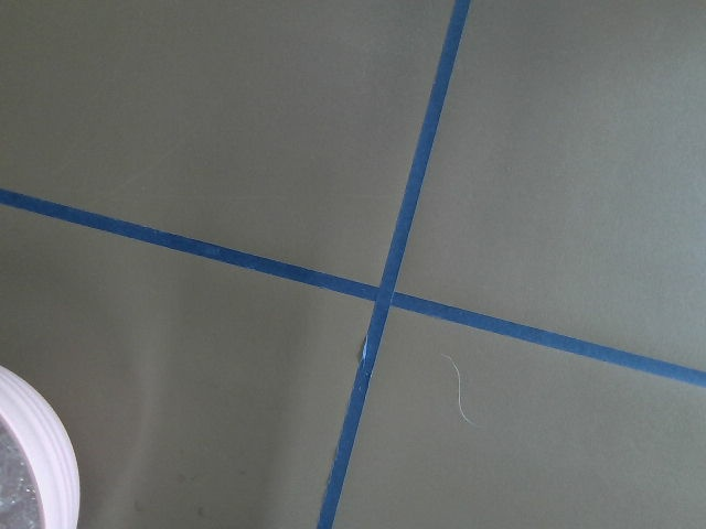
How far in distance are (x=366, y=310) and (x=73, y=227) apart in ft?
0.682

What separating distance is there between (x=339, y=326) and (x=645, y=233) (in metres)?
0.219

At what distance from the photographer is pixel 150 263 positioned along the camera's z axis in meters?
0.347

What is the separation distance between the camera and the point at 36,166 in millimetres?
349

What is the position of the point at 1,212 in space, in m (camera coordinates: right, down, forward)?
(-0.242, -0.035, 0.348)

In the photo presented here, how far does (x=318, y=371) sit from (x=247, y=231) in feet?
0.350

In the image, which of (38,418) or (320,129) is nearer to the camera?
(38,418)

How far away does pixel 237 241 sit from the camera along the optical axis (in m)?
0.348

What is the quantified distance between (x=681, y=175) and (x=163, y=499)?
1.364ft

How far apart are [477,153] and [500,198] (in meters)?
0.035

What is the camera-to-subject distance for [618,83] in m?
0.351

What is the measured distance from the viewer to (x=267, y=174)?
1.144 feet

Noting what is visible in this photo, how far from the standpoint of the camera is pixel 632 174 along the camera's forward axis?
0.350 meters

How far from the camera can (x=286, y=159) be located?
0.349 metres

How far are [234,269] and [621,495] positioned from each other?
304 mm

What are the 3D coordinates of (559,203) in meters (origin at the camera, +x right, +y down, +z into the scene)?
(0.140, -0.041, 0.349)

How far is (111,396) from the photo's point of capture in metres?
0.345

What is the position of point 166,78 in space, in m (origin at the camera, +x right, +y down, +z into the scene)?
(-0.130, -0.127, 0.351)

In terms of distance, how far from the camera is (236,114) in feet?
1.148

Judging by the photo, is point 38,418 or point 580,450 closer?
point 38,418
